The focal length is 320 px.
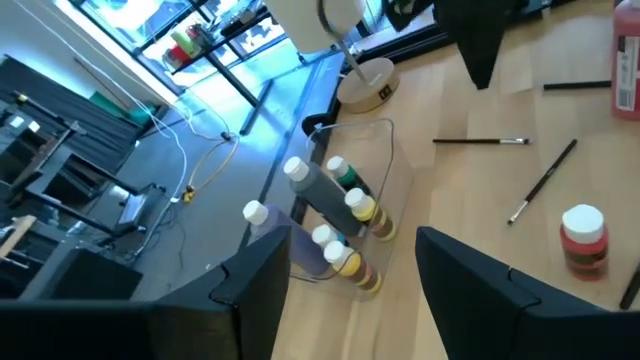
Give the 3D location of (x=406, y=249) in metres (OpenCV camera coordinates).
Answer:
(0.117, 0.093, 0.453)

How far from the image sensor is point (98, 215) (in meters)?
3.484

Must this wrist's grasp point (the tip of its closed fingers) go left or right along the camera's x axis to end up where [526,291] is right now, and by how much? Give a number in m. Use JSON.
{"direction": "right", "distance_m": 0.030}

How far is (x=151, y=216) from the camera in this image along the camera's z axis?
10.039ft

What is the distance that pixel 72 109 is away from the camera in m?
4.052

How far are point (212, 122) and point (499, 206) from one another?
359.3cm

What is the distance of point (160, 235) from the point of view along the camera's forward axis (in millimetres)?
2755

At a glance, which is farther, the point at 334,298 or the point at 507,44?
the point at 507,44

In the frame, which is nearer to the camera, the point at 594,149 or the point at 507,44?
the point at 594,149

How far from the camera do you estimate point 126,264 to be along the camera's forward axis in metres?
2.667

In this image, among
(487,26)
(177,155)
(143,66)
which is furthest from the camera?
(143,66)

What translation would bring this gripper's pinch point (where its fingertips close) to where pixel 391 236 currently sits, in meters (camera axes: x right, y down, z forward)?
(0.089, 0.058, 0.359)

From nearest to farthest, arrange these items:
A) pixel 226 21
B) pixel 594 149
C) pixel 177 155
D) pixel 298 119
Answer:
pixel 594 149 → pixel 226 21 → pixel 298 119 → pixel 177 155

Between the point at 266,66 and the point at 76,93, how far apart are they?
260.1cm

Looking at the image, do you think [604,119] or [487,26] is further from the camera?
[604,119]

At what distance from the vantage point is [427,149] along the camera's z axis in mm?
538

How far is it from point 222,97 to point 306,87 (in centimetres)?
150.2

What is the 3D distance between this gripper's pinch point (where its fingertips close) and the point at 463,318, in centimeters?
4.3

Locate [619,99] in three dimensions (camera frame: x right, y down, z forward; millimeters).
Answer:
(348, -98, 376)

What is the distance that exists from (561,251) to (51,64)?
5278 millimetres

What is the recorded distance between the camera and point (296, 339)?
1.530 ft

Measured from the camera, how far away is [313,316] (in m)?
0.474

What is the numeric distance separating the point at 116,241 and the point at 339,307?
10.877ft

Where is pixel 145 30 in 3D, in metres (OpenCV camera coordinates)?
(-2.201, -1.893, 3.973)

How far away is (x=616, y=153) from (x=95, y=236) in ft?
12.290

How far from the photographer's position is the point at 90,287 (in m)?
2.286

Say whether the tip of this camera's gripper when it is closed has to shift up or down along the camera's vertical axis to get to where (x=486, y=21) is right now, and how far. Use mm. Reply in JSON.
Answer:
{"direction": "up", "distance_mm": 169}
